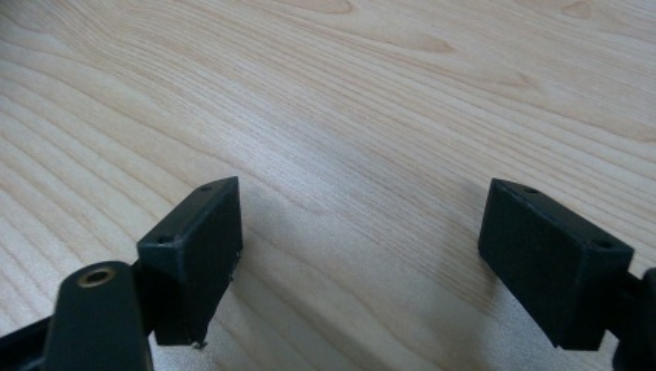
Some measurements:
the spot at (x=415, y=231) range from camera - 10.5 centimetres
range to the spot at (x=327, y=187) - 11.3 centimetres
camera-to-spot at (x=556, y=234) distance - 6.6 centimetres
